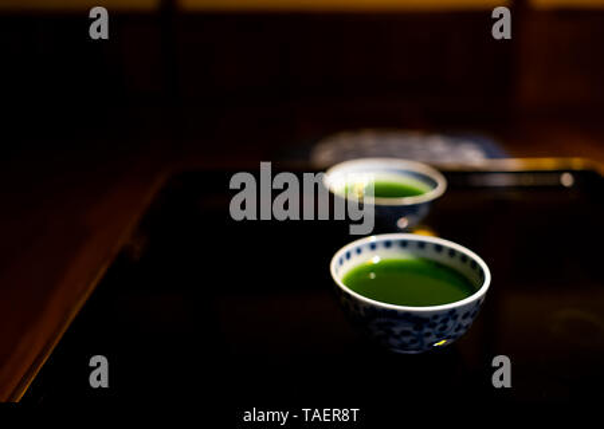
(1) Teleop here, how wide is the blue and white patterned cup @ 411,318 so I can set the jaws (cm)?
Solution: It measures about 8.7 centimetres.
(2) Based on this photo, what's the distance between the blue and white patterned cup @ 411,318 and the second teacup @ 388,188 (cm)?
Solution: 23.9 centimetres
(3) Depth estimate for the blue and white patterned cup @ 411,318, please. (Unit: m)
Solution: Roughly 0.496 metres from the viewpoint.
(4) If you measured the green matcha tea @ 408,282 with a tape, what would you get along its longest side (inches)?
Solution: It's about 3.2 inches long.
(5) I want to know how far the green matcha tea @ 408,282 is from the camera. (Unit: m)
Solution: Roughly 0.560 metres.
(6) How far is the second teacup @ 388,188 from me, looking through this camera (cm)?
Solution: Roughly 72.1 centimetres.
